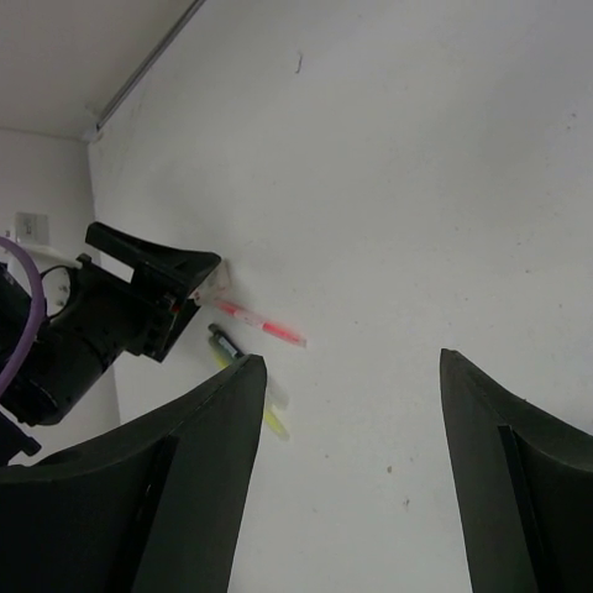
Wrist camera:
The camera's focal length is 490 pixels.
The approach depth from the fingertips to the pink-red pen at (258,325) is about 20.4cm.
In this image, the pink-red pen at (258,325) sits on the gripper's left.
